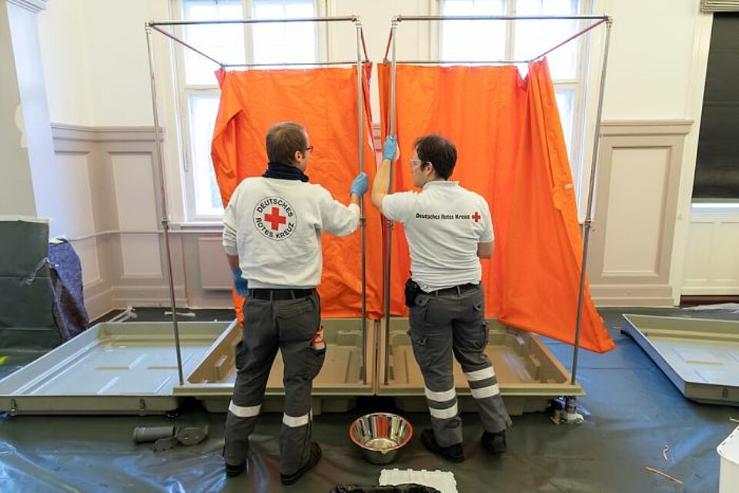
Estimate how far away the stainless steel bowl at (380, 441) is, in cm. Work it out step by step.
Edge pixels: (348, 434), (413, 434)
Physical span ~ 27.0 cm
Span in the image = 413 - 348 = 65 px
Focal length ~ 470 px
Distance = focal length * physical span / span in the image = 470 * 27.0 / 65 = 195.2 cm
